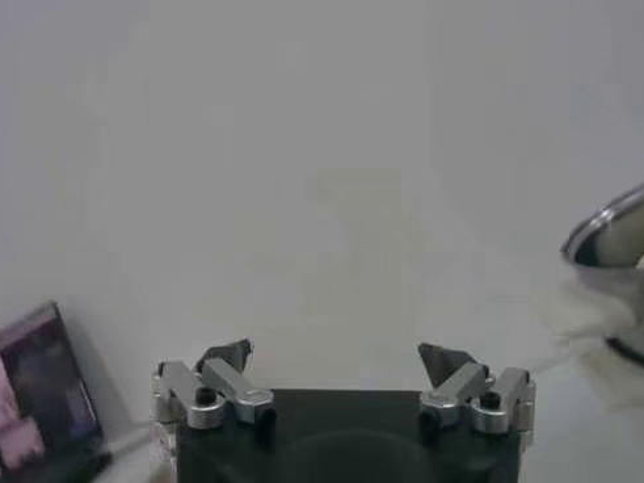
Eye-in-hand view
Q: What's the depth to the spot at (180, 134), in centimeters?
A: ~71.8 centimeters
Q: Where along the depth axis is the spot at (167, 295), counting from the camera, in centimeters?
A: ~74.6 centimeters
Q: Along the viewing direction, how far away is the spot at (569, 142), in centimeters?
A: ~59.8 centimeters
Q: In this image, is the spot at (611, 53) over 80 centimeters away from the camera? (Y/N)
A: N
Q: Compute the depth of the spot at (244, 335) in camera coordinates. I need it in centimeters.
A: ~72.2 centimeters
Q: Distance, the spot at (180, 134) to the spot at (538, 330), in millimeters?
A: ~639 millimeters
